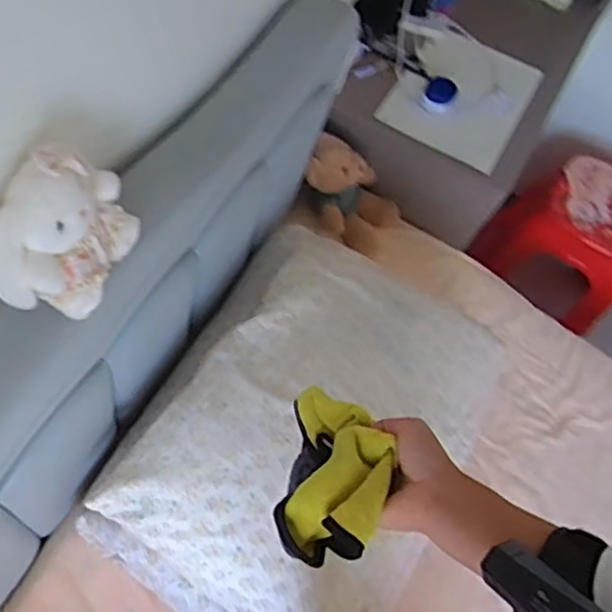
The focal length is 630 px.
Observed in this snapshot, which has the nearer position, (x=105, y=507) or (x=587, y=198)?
(x=105, y=507)

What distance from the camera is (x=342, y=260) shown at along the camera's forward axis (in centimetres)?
114.6

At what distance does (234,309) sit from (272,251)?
15.6 cm

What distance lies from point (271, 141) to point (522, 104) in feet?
2.09

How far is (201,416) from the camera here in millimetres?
917

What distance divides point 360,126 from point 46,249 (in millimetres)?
913

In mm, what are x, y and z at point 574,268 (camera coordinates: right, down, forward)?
(621, -103, 1690)

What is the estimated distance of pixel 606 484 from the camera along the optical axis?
54.59 inches

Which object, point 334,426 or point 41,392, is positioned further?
point 41,392

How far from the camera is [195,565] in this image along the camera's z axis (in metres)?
0.90

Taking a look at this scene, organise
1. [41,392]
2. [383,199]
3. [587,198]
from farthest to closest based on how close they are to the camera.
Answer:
[587,198] > [383,199] > [41,392]

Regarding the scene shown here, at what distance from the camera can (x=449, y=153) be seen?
1.32 meters

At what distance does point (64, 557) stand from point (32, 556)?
0.178 ft

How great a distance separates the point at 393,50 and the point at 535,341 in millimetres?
676

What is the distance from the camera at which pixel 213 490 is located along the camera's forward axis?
89.1 centimetres

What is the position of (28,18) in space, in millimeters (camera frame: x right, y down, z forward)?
(-441, -459, 911)

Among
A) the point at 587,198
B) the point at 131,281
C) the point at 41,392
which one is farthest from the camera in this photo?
the point at 587,198

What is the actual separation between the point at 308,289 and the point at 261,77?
35.1cm

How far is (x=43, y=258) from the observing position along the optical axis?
1.909 feet

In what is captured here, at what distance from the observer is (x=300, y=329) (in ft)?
3.37

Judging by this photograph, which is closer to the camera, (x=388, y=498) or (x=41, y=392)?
(x=388, y=498)

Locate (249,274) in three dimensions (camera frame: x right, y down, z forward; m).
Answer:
(-0.115, -0.063, 1.217)

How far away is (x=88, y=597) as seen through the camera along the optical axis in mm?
1018
